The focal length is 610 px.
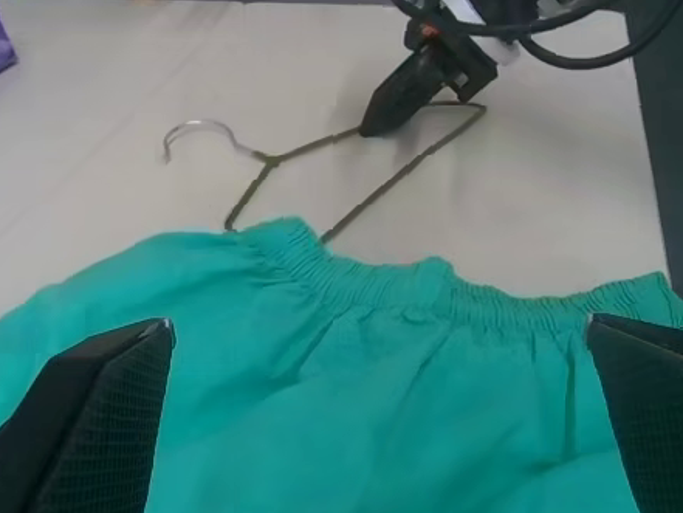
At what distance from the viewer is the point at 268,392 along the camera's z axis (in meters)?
0.23

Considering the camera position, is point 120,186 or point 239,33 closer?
point 120,186

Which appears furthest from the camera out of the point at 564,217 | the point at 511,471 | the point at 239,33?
the point at 239,33

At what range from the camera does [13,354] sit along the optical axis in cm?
23.2

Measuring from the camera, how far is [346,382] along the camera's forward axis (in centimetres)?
22.3

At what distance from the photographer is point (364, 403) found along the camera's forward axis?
8.44 inches

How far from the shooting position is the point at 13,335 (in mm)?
236

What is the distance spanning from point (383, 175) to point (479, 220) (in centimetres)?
7.0

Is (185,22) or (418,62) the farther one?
(185,22)

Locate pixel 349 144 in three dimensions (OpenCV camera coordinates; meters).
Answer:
(0.005, -0.073, 0.405)

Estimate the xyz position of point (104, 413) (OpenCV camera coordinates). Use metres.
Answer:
(-0.029, 0.019, 0.074)

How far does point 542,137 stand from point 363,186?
0.12 meters

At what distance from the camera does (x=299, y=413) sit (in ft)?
0.70

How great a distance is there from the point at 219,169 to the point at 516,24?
194mm

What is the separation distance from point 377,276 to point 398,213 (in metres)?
0.10

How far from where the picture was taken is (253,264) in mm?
263

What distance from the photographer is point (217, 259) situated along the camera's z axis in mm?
262

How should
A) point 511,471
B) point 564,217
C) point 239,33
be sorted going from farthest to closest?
point 239,33 → point 564,217 → point 511,471

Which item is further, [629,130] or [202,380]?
[629,130]

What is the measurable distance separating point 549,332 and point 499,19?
19.1cm

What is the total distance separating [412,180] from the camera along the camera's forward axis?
0.37m

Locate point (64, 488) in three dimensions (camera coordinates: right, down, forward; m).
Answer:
(-0.029, 0.025, 0.063)

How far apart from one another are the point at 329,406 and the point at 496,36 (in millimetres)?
229
